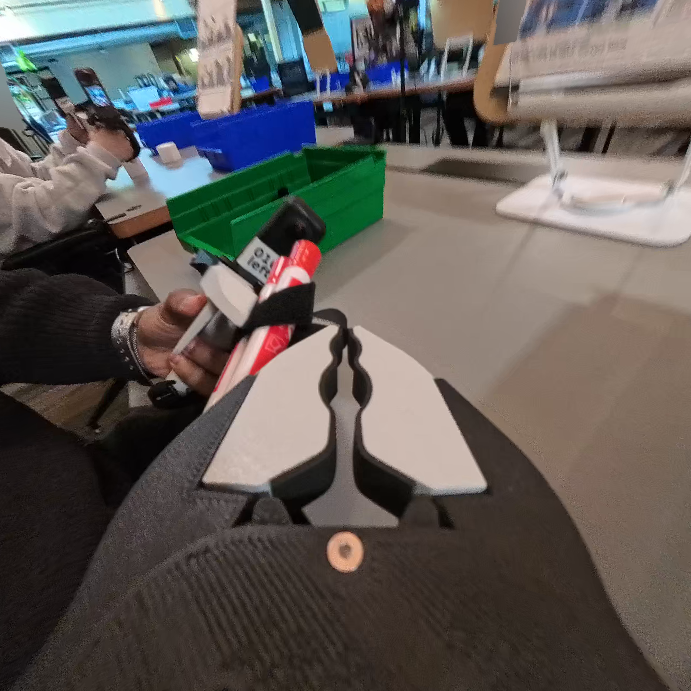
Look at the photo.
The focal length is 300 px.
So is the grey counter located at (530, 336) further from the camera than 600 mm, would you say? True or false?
false

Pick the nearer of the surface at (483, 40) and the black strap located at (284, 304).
black strap located at (284, 304)

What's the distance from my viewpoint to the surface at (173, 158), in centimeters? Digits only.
103.9

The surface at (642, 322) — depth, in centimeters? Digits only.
26.6

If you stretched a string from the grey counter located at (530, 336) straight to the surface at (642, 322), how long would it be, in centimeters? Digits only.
9.6

